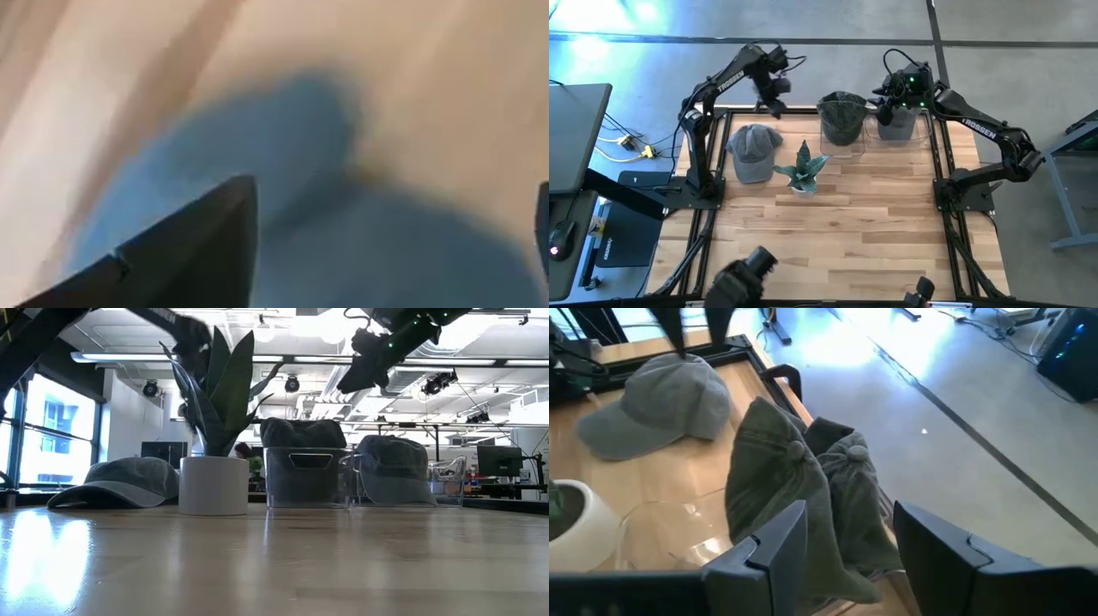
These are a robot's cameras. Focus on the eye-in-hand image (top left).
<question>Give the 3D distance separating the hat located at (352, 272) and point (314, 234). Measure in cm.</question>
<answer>2.6 cm</answer>
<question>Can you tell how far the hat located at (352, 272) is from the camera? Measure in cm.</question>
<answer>28.6 cm</answer>
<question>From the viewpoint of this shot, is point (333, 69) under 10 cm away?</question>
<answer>Nope</answer>
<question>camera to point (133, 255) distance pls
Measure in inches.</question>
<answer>3.1 in</answer>
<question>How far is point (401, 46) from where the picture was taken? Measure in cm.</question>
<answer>27.6 cm</answer>
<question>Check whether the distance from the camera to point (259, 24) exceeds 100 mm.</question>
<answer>Yep</answer>
